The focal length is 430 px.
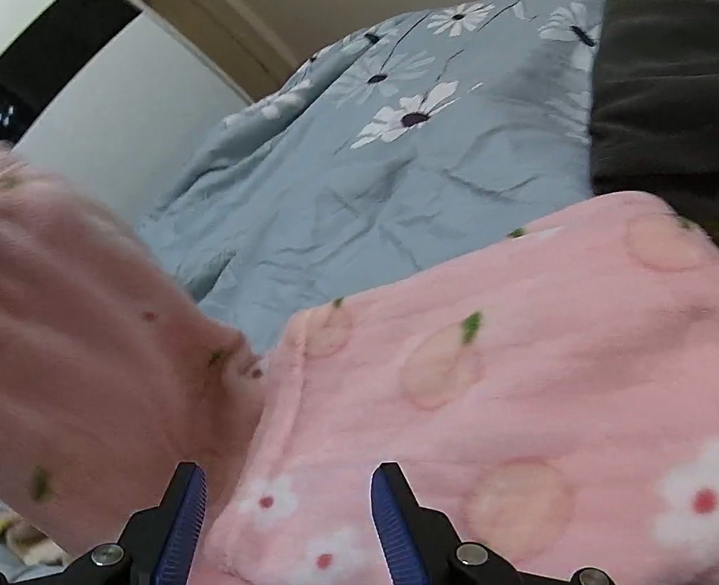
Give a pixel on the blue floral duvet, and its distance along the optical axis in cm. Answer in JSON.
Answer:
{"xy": [393, 183], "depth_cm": 44.4}

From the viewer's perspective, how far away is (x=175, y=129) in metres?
1.38

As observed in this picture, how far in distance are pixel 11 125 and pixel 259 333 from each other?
1382 millimetres

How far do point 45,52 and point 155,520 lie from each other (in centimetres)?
166.4

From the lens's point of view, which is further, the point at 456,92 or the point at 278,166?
the point at 278,166

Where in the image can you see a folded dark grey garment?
[708,106]

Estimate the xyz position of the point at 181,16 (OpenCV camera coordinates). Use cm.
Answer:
(-116.3, -210.8, 252.3)

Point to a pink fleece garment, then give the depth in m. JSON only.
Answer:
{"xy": [533, 415], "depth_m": 0.143}

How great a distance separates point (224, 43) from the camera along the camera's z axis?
277.3 cm

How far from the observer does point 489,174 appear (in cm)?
34.7

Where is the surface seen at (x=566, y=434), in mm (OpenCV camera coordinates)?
(74, 45, 132)

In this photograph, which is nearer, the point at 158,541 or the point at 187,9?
the point at 158,541

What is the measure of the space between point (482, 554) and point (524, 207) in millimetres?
278

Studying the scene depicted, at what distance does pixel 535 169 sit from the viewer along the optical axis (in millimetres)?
318

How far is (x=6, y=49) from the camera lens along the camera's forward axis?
942 millimetres

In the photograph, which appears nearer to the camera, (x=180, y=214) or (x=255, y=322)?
(x=255, y=322)

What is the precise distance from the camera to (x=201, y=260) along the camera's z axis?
61.7 cm

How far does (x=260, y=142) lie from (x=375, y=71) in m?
0.28

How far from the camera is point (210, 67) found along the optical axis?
1402mm

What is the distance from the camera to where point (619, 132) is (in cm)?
21.9
